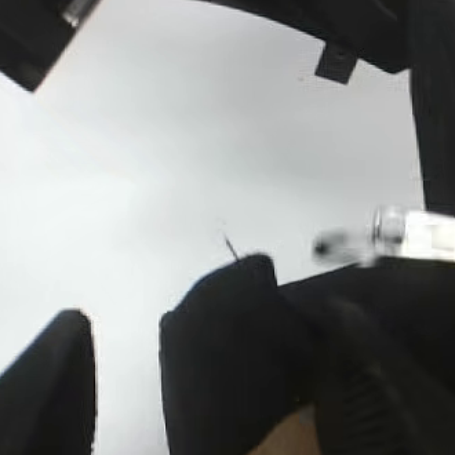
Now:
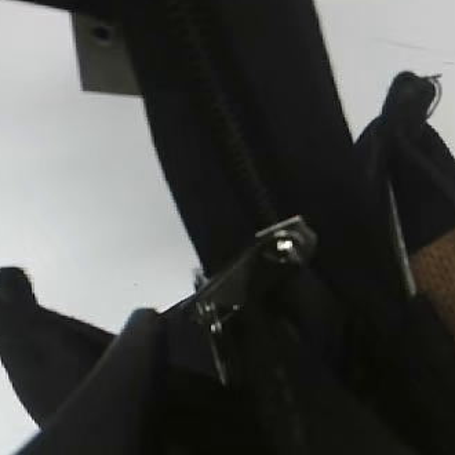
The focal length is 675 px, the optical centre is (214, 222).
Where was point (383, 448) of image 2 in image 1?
on the gripper
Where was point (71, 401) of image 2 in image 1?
on the gripper
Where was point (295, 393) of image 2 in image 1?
on the gripper
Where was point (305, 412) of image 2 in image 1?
on the gripper
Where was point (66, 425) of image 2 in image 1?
on the gripper
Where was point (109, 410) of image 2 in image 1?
on the gripper
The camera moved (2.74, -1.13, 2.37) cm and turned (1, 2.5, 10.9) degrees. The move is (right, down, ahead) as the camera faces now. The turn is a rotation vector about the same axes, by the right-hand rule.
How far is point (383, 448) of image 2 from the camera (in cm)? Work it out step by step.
Match in image 1: it moves with the camera, so can't triangulate
Estimated depth ≈ 7.6 cm
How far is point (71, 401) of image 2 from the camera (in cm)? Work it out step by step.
Match in image 1: it moves with the camera, so can't triangulate
Estimated depth ≈ 8.7 cm
